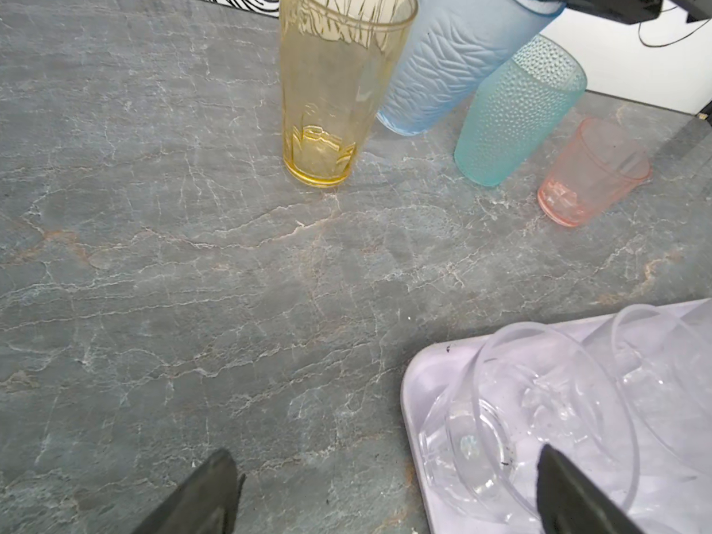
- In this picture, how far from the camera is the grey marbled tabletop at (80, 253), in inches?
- approx. 10.0 in
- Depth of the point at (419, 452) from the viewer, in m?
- approx. 0.230 m
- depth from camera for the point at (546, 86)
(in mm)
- approx. 274 mm
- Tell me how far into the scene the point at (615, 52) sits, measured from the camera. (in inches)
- approx. 21.0 in
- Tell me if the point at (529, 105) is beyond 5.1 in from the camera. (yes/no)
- yes
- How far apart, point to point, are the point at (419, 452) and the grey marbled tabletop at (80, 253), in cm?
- approx. 23.6 cm
